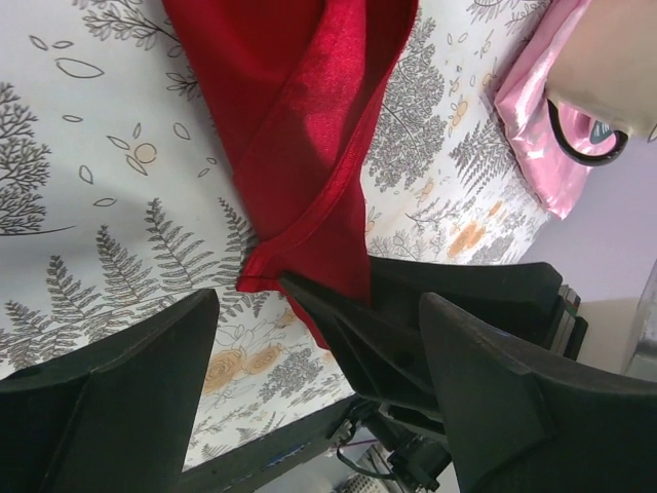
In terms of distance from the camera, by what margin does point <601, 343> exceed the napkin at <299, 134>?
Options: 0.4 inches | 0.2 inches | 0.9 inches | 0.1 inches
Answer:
0.9 inches
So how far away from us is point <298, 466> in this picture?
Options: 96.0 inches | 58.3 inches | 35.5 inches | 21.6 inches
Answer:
21.6 inches
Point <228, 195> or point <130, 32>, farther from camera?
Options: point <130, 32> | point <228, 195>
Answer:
point <228, 195>
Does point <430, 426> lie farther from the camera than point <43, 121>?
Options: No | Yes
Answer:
Yes
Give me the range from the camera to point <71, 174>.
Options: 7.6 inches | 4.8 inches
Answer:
4.8 inches
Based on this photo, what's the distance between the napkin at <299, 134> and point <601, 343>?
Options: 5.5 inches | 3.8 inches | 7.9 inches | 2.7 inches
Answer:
5.5 inches
